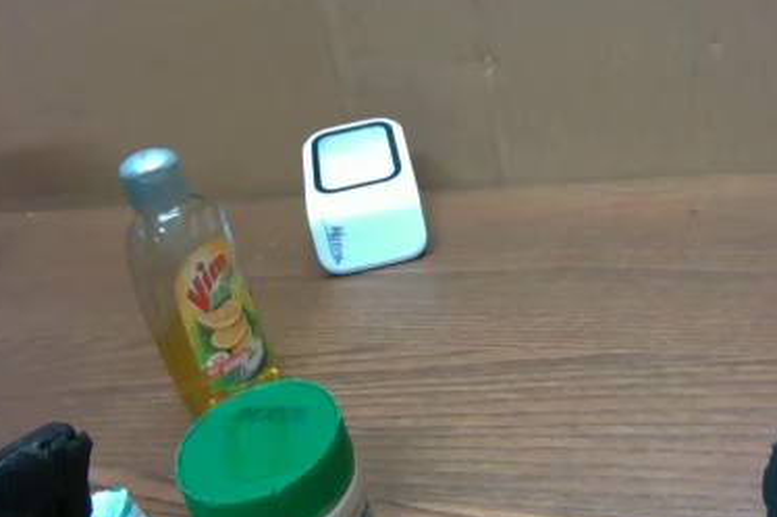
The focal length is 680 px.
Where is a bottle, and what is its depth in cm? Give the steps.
Position in the image: (194, 293)
Edges: (138, 294), (233, 261)
Size in the image = √((233 − 138)² + (294 − 261)²) = 101 px
Real size ≈ 5.4 cm
Distance from the camera = focal length × real size ÷ size in the image = 680 × 5.4 ÷ 101 = 36.4 cm
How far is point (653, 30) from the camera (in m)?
0.552
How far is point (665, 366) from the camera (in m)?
0.380
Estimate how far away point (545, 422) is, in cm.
35.8
